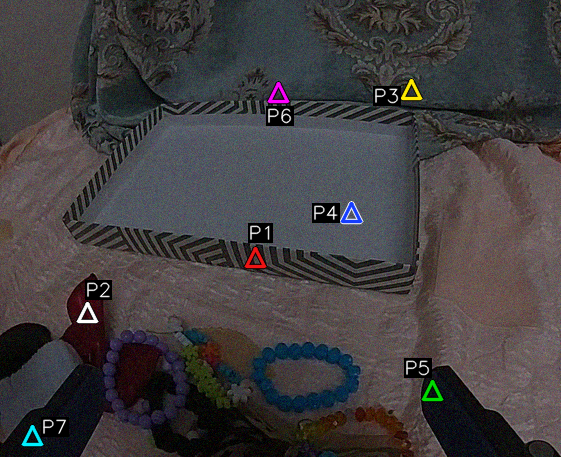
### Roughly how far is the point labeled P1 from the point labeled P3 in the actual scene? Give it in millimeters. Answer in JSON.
{"answer_mm": 304}

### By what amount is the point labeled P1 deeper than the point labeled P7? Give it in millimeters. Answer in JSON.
{"answer_mm": 229}

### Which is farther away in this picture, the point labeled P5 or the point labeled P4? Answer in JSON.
{"answer": "point labeled P4"}

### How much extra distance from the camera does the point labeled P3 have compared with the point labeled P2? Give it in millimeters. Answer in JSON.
{"answer_mm": 177}

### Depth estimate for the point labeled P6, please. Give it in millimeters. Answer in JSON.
{"answer_mm": 465}

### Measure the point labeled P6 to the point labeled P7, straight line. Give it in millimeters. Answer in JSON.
{"answer_mm": 464}

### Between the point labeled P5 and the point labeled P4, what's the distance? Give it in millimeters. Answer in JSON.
{"answer_mm": 259}

